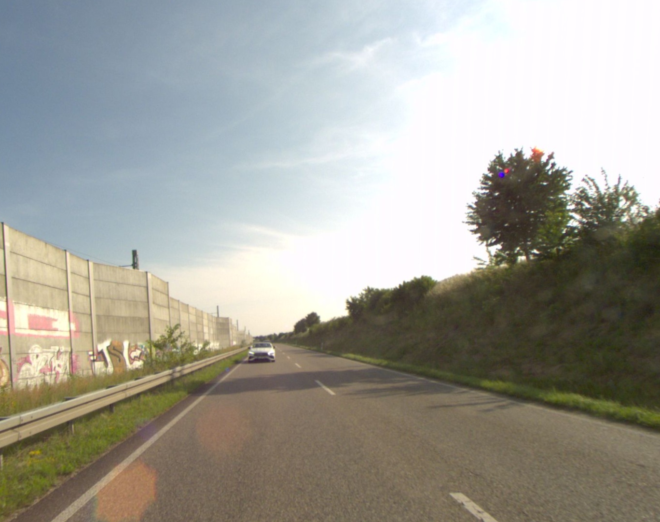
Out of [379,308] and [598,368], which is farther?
[379,308]

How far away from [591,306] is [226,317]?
65262 millimetres

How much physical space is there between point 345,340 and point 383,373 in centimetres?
3861

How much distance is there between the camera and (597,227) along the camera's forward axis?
22227 mm

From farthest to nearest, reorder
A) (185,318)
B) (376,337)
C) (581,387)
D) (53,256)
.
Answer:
1. (185,318)
2. (376,337)
3. (53,256)
4. (581,387)

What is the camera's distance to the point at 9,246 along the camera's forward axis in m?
15.9

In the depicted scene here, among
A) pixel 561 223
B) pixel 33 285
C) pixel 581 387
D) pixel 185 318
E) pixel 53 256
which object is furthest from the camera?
pixel 185 318

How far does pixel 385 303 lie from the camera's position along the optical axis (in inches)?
2017

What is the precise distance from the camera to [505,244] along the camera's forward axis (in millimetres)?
27682

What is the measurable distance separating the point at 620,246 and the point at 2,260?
23.2 metres

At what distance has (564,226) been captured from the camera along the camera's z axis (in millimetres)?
23213

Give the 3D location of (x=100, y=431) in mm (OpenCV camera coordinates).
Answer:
(-4195, 3048, 7084)

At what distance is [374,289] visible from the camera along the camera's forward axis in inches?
2555

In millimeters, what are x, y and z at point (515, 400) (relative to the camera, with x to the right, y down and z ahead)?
(4251, 3313, 10637)

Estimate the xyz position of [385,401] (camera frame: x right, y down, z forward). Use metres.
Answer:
(1.34, 3.55, 10.94)

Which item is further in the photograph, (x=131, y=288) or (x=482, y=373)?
(x=131, y=288)

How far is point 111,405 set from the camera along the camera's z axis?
7.53m

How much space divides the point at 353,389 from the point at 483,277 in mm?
22321

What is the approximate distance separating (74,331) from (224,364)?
877cm

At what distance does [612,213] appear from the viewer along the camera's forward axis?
21.9 m

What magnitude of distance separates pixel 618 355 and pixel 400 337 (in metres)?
22.0

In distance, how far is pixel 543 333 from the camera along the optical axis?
60.9 ft

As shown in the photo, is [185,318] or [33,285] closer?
[33,285]
